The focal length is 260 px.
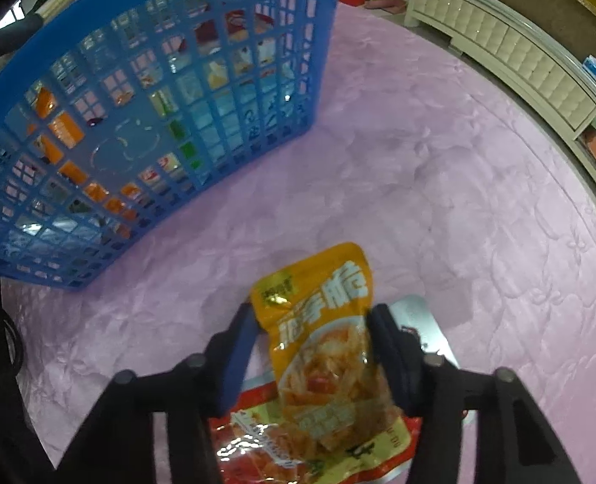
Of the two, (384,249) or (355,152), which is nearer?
(384,249)

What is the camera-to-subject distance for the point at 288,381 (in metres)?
0.10

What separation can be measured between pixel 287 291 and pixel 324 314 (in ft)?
0.07

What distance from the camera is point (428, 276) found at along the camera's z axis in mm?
132

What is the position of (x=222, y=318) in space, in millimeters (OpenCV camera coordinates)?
(-40, 40, 130)

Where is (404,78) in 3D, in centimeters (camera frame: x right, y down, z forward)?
(9.7, -15.5, 19.4)

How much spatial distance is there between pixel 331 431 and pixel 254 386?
0.04 meters

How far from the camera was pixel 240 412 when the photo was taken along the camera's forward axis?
107 mm

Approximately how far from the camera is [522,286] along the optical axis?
0.12 m

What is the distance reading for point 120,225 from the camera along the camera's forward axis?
0.406 feet

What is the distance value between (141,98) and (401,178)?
15.0 centimetres

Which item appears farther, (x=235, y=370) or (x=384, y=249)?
(x=384, y=249)

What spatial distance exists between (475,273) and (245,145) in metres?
0.16

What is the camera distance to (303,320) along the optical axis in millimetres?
110

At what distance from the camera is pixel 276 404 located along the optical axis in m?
0.11

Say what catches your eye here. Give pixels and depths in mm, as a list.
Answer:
- red snack pouch (270, 460): 97 mm
- orange snack pouch (325, 350): 98 mm

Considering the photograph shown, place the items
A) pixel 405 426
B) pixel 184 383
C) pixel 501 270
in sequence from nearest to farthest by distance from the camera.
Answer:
pixel 184 383
pixel 405 426
pixel 501 270

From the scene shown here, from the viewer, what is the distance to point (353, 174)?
0.16 metres
